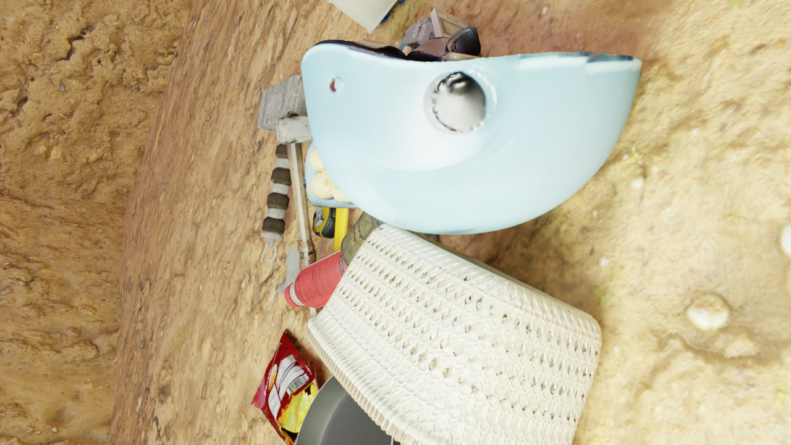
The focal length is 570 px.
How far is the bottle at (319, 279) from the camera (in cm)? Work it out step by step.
Endpoints: (341, 251), (293, 306)
Real span: about 9.8 cm
Span in the image = sqrt((341 - 293)^2 + (306 - 251)^2) = 73 px
Distance = focal length * real span / span in the image = 570 * 9.8 / 73 = 76.5 cm
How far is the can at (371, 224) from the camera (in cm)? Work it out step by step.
Endpoints: (341, 261), (438, 235)
Real span: about 11.6 cm
Span in the image = sqrt((438 - 341)^2 + (261 - 235)^2) = 100 px
Distance = focal length * real span / span in the image = 570 * 11.6 / 100 = 66.1 cm
